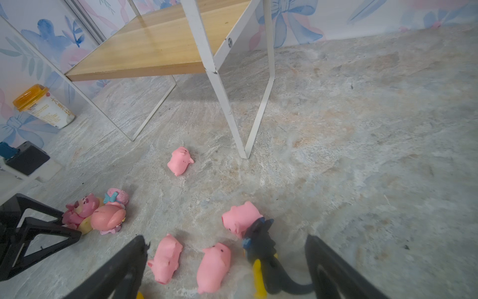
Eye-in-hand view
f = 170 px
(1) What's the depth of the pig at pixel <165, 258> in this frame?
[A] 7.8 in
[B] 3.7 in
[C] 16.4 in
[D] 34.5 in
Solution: A
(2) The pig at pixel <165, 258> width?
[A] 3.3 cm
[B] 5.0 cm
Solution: A
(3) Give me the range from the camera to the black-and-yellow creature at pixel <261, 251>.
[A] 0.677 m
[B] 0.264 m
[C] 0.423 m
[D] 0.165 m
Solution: D
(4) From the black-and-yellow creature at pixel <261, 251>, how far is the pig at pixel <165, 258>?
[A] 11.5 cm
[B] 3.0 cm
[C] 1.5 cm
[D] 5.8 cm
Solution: A
